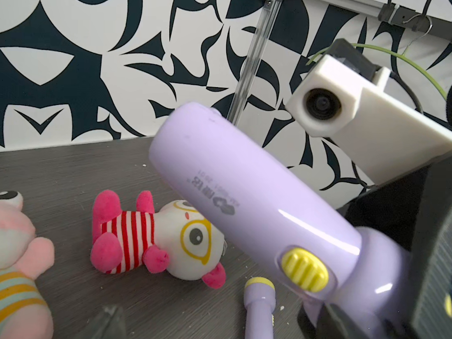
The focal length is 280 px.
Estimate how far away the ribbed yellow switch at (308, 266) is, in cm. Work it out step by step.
Actual size ≈ 1.2 cm
Opposite edges: (293, 282), (318, 257)
Apparent size = √((318 - 293)² + (282 - 257)²) = 35 px
Depth = focal length · actual size / apparent size = 280 · 1.2 / 35 = 9.6 cm
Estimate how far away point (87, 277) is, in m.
0.369
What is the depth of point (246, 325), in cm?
36.2
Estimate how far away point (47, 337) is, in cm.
26.0
